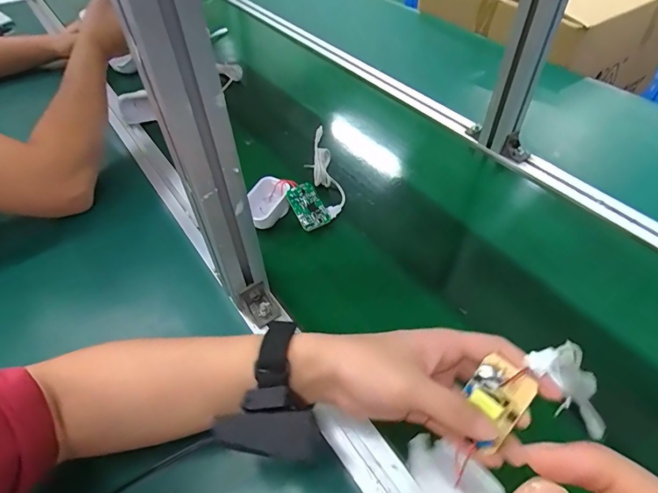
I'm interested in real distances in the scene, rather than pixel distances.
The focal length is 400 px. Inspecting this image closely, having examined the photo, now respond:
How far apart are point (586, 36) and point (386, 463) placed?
864 mm

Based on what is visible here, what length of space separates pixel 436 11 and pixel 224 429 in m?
1.087

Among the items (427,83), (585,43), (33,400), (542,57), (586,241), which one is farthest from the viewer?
(427,83)

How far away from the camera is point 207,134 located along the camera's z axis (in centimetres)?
28.2

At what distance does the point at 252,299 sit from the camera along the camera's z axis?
1.393 ft

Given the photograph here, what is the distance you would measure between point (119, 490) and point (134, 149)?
1.673 feet

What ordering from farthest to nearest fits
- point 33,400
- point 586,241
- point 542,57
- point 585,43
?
point 585,43
point 586,241
point 542,57
point 33,400

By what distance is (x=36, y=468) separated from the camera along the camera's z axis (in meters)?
0.264

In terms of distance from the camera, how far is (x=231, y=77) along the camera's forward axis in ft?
2.543

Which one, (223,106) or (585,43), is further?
(585,43)

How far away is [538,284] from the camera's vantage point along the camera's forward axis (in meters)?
0.603

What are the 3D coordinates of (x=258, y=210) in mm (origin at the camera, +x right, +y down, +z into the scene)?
(-96, -49, 542)

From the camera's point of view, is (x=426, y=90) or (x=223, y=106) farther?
(x=426, y=90)

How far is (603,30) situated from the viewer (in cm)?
79.4

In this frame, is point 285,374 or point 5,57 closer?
point 285,374

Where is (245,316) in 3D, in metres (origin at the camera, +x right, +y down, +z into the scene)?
(-0.090, 0.075, 0.431)

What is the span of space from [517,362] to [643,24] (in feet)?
3.245

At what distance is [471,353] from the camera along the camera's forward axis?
28.7 centimetres

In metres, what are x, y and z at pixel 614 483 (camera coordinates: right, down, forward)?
(0.096, 0.079, 0.133)

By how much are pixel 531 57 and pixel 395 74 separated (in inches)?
31.45

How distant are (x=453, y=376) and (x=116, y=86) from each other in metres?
0.678

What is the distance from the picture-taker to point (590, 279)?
72.6cm

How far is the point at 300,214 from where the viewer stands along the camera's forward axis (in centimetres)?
50.1
